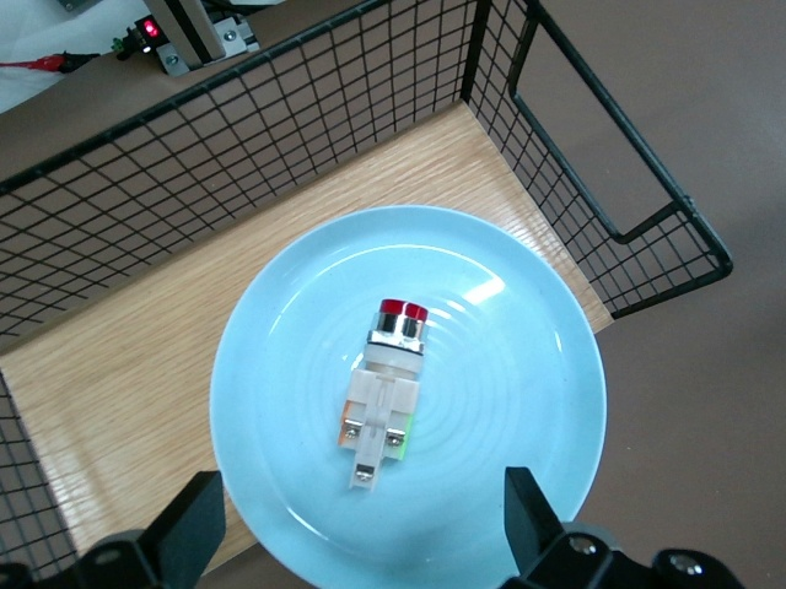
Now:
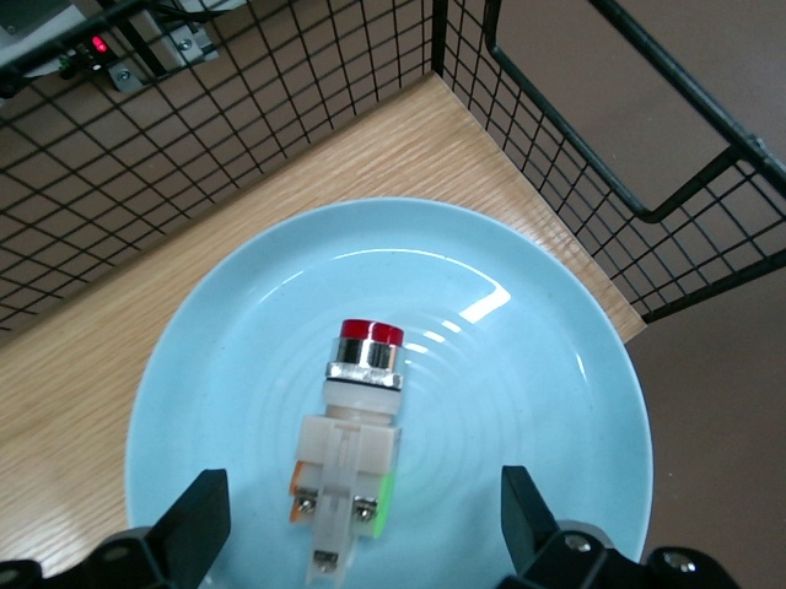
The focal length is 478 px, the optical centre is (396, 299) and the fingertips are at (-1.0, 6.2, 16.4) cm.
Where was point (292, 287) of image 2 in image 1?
[339, 270]
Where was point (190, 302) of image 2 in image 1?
[263, 274]
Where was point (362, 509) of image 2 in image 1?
[393, 438]
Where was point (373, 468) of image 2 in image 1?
[403, 409]
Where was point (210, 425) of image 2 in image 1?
[269, 373]
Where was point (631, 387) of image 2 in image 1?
[596, 366]
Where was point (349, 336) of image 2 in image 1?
[387, 312]
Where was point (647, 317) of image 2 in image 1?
[615, 314]
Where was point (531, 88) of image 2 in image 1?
[540, 130]
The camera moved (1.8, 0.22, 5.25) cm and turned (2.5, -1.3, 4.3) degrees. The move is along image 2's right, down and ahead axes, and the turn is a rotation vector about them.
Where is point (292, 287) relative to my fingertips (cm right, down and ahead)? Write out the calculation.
In image 1: (339, 270)
Lens distortion: small
With the camera's turn undone = (339, 270) rotated by (-2.5, 1.3, -4.3) degrees = (349, 295)
Shift in x = 349 − 292 = 57 px
Pixels from centre = 349 − 396 = -47 px
Depth = (focal length × move right − pixels from centre × move ahead) / shift = (478 × 1.8 − (-47) × 5.25) / 57 = (860.4 − (-246.75)) / 57 = 1107.15 / 57 = 19.4 cm
Right of the camera = (x − centre x) × depth / focal length = (292 − 396) × 19.4 / 478 = -4.2 cm
Down from the camera = (y − centre y) × depth / focal length = (287 − 299) × 19.4 / 478 = -0.5 cm
From the fingertips = (right, down, depth) − fingertips = (-4.2, -0.5, 19.4) − (-1.0, 6.2, 16.4) = (-3.2, -6.7, 3.0) cm
Between the fingers? no
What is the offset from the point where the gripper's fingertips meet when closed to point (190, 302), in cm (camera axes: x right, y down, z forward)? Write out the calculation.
In image 1: (263, 274)
Lens distortion: small
With the camera's turn undone = (263, 274) rotated by (-2.5, 1.3, -4.3) degrees = (274, 305)
Shift in x = 274 − 190 = 84 px
Pixels from centre = 274 − 396 = -122 px
Depth = (focal length × move right − pixels from centre × move ahead) / shift = (478 × 1.8 − (-122) × 5.25) / 84 = (860.4 − (-640.5)) / 84 = 1500.9 / 84 = 17.9 cm
Right of the camera = (x − centre x) × depth / focal length = (190 − 396) × 17.9 / 478 = -7.7 cm
Down from the camera = (y − centre y) × depth / focal length = (302 − 299) × 17.9 / 478 = 0.1 cm
From the fingertips = (right, down, depth) − fingertips = (-7.7, 0.1, 17.9) − (-1.0, 6.2, 16.4) = (-6.7, -6.1, 1.5) cm
Between the fingers? no
